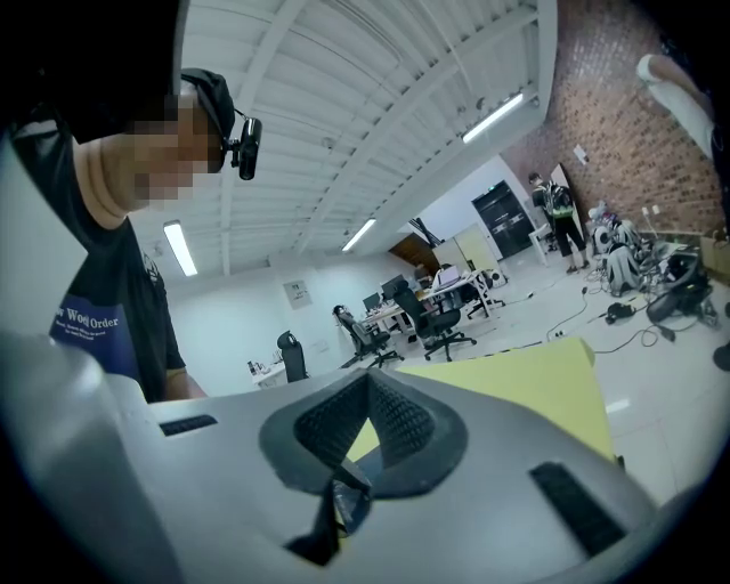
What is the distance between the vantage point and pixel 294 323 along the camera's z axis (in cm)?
316.9

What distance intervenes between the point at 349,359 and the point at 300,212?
304.6 cm

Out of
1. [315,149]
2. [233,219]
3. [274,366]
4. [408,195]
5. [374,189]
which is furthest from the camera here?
[408,195]

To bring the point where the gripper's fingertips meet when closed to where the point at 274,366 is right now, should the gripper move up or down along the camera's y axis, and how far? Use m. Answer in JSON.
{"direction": "down", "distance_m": 1.168}

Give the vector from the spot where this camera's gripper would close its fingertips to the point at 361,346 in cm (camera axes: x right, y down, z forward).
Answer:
(-7.8, 83.9, 240.5)

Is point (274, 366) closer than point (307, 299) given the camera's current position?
Yes

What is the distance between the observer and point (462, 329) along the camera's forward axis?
2351 mm

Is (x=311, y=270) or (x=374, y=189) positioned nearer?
(x=374, y=189)

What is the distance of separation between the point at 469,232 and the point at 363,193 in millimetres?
3706

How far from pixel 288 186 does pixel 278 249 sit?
1701mm

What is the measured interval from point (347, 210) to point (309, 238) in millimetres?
940

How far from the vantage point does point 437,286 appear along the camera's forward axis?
2.51 meters

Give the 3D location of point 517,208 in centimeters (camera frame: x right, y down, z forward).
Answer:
(605.7, -317.2, 526.4)

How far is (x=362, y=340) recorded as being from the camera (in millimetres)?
2472

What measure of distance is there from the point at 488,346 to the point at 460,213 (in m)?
6.82

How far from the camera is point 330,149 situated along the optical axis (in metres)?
1.76

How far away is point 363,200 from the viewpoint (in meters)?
3.15

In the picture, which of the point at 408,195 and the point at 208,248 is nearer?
the point at 208,248

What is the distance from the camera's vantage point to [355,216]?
142.23 inches

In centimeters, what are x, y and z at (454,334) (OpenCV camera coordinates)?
(114.9, 62.7, 207.1)

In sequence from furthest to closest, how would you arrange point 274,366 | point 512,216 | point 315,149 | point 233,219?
point 512,216 → point 274,366 → point 233,219 → point 315,149

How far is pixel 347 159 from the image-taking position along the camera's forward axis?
201.5 centimetres

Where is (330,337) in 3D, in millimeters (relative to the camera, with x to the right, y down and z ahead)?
(-765, 1054, 3499)

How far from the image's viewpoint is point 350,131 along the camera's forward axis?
160.3 centimetres

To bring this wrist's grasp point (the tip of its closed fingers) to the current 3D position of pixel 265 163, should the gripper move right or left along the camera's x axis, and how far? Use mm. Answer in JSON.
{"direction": "left", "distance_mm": 1122}

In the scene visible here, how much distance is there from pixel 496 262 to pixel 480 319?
3138 millimetres

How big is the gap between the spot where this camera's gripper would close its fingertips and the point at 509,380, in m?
0.38
